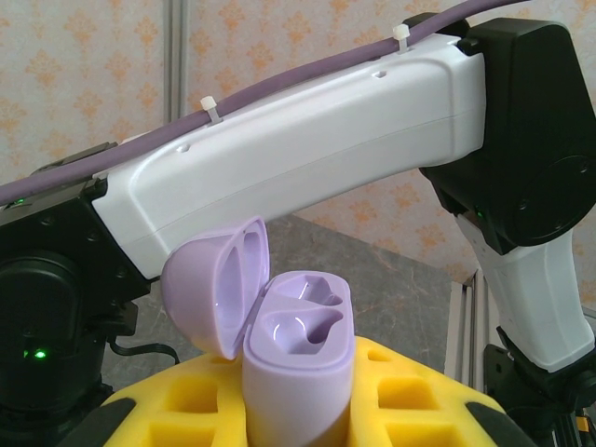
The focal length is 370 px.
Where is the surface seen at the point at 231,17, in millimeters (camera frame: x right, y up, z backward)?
(-123, 410, -719)

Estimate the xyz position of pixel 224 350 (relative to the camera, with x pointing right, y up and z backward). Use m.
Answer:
(-0.012, -0.022, -0.064)

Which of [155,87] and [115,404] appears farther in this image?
[155,87]

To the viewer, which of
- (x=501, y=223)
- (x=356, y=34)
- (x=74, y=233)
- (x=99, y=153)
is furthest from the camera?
(x=356, y=34)

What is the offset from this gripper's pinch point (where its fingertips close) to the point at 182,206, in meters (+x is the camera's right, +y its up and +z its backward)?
(-0.050, 0.043, -0.069)

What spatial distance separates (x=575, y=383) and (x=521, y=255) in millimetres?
203

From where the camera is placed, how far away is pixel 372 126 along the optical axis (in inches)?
6.55

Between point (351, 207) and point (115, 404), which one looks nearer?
point (115, 404)

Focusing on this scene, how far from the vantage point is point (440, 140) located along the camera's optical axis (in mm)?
176

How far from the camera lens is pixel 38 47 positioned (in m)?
0.559

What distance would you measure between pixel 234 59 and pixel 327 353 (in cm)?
78.9

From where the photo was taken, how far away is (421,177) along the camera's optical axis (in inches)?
26.94

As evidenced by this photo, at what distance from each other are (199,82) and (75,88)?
0.256 metres

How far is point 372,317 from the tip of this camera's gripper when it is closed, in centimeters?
47.2

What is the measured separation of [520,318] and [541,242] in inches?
4.61

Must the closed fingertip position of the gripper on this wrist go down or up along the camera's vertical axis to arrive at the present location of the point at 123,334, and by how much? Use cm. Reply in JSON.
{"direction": "down", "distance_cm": 2.9}

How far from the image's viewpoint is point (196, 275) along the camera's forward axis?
0.203ft

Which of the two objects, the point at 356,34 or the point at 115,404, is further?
the point at 356,34

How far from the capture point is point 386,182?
0.717 meters

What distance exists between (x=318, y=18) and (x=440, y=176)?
1.782ft

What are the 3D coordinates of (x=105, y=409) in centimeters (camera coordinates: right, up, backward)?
(-3.2, -3.1, -6.1)

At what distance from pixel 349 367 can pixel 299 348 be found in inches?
0.50

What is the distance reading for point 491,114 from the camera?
0.169 m

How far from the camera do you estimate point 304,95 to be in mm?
165

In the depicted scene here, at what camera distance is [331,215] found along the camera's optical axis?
2.610 feet

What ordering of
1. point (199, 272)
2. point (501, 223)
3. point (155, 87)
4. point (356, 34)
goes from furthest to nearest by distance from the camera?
point (155, 87) > point (356, 34) > point (501, 223) > point (199, 272)

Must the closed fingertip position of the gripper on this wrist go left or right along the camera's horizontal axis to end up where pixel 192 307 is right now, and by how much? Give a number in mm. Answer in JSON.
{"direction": "left", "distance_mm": 18}
